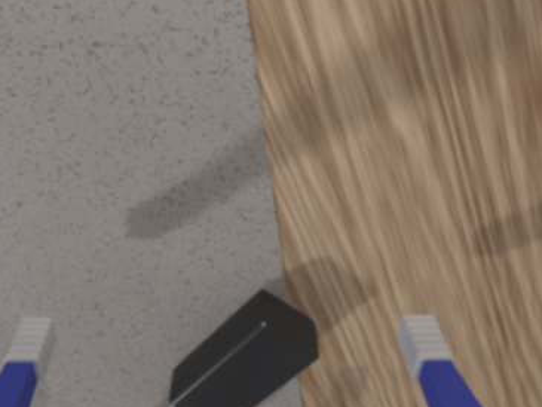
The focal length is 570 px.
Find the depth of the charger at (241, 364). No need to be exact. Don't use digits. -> Seventeen centimetres.
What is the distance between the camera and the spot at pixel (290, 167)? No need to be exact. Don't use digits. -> Sixteen centimetres.
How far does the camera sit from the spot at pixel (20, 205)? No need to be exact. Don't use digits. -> Sixteen centimetres.
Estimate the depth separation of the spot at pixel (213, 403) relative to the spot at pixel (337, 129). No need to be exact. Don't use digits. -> Three centimetres.
